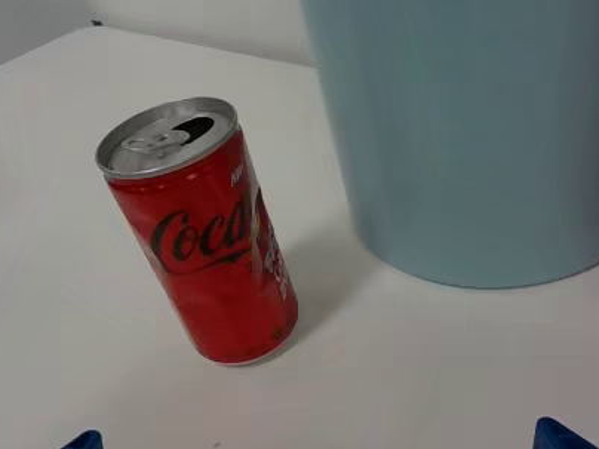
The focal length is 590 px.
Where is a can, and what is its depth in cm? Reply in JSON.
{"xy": [203, 234], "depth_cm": 20.8}
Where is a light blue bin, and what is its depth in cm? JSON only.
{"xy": [487, 36], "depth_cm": 18.3}
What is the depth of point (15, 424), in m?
0.26
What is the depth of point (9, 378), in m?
0.28
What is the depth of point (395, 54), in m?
0.20
